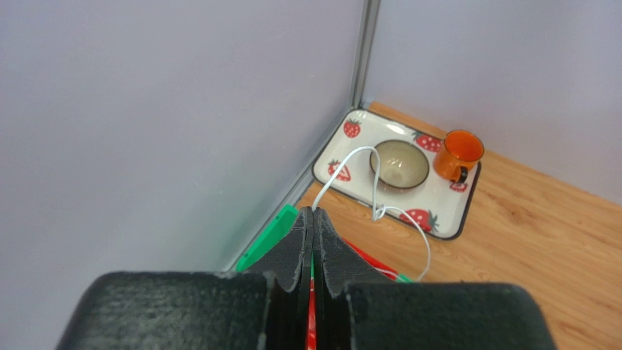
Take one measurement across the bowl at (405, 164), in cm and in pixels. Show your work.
Actual span ≈ 11.2 cm
Edge pixels: (400, 140), (406, 189)
Span in pixels = √((406 − 400)² + (189 − 140)²) = 49 px
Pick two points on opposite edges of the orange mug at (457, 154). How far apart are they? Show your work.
Actual span ≈ 11.6 cm
Edge pixels: (442, 177), (472, 133)
Span in pixels = √((472 − 442)² + (177 − 133)²) = 53 px
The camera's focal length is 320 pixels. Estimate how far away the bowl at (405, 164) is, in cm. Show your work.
Depth = focal length × actual span / span in pixels = 320 × 11.2 / 49 = 73.1 cm
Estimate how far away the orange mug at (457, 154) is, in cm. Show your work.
Depth = focal length × actual span / span in pixels = 320 × 11.6 / 53 = 70.0 cm
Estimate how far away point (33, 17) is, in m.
0.205
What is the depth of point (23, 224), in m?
0.260
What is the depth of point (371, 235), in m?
0.664
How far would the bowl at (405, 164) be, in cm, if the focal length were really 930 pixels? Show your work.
Depth = focal length × actual span / span in pixels = 930 × 11.2 / 49 = 212.6 cm
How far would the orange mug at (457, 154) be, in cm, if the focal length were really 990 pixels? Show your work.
Depth = focal length × actual span / span in pixels = 990 × 11.6 / 53 = 216.7 cm
